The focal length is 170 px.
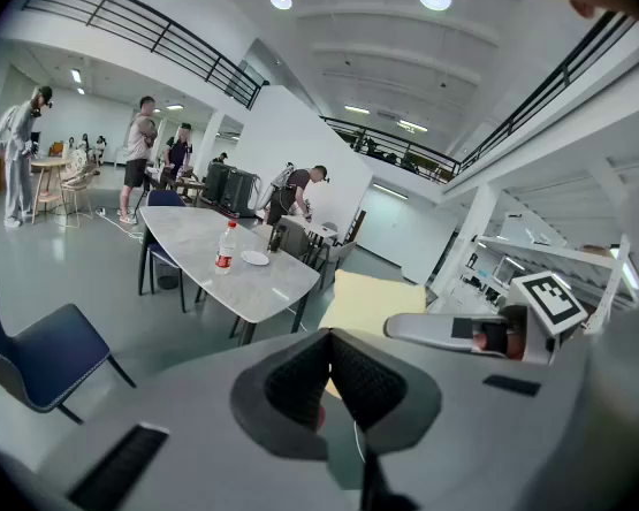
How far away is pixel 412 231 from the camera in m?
4.950

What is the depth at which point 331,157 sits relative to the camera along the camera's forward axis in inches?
128.02

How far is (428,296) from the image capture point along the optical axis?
7.013 ft

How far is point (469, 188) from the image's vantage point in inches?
88.80

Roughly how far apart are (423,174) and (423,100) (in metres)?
2.845

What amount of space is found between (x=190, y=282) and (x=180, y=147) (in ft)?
7.631

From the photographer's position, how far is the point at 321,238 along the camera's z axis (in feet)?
8.531

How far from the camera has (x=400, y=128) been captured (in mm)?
5497

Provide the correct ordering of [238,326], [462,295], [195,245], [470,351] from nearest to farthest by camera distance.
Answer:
[470,351]
[195,245]
[238,326]
[462,295]

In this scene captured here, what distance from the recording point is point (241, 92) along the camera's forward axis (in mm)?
3318

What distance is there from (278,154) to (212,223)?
3279 millimetres

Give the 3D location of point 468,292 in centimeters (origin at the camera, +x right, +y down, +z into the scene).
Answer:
(161.6, 44.0, 153.7)

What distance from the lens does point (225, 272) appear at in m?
0.682

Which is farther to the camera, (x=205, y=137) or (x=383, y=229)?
(x=383, y=229)

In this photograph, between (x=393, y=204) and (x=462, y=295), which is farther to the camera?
(x=393, y=204)

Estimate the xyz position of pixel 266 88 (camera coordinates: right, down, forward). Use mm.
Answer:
(-1492, -4475, 3410)

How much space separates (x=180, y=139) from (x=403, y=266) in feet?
20.753
